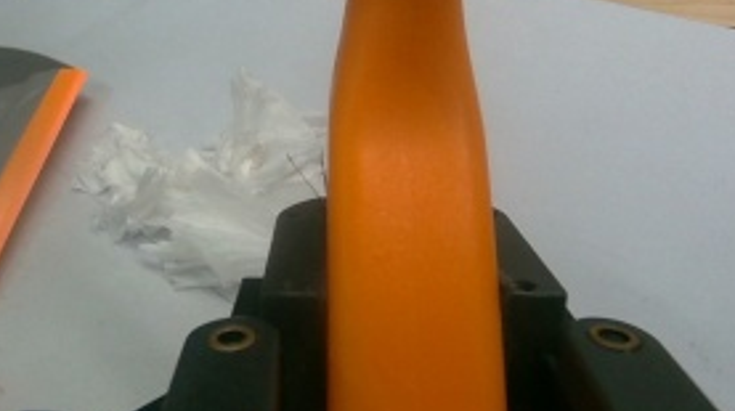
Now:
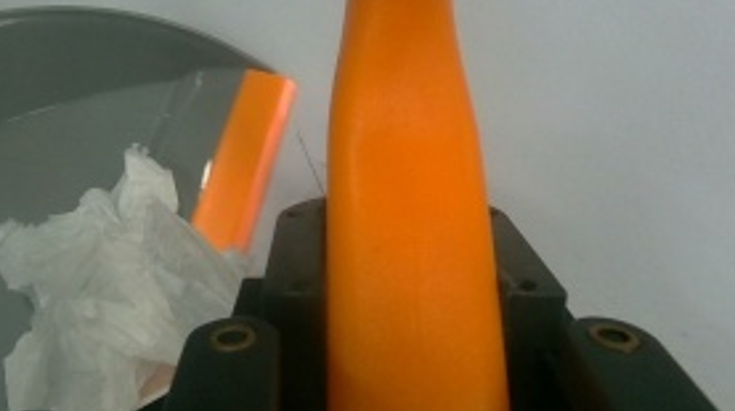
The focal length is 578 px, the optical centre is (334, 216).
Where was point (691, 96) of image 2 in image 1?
[324, 65]
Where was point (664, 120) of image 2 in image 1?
[312, 75]
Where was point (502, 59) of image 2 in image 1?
[242, 67]
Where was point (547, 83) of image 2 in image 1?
[262, 72]
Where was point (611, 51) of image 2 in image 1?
[292, 56]
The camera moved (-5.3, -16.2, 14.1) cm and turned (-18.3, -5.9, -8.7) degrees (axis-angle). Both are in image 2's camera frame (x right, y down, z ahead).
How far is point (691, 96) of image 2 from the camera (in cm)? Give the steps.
In image 1: (324, 65)
Lens distortion: small
With the camera's turn undone = (324, 65) rotated by (18.3, 5.9, 8.7) degrees = (429, -154)
Disparity in x = 429 - 691 = -262 px
Pixels from centre = 429 - 334 = 95 px
Depth = (focal length × move right - pixels from centre × move ahead) / disparity = (578 × (-5.3) - 95 × 14.1) / (-262) = (-3063.4 - 1339.5) / (-262) = -4402.9 / (-262) = 16.8 cm
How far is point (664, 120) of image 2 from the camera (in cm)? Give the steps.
In image 1: (312, 75)
Lens distortion: small
With the camera's turn undone = (312, 75) rotated by (18.3, 5.9, 8.7) degrees = (413, -143)
Disparity in y = -143 - 120 = -263 px
Pixels from centre = -143 - 216 = -359 px
Depth = (focal length × move down - pixels from centre × move ahead) / disparity = (578 × (-16.2) - (-359) × 14.1) / (-263) = (-9363.6 - (-5061.9)) / (-263) = -4301.7 / (-263) = 16.4 cm
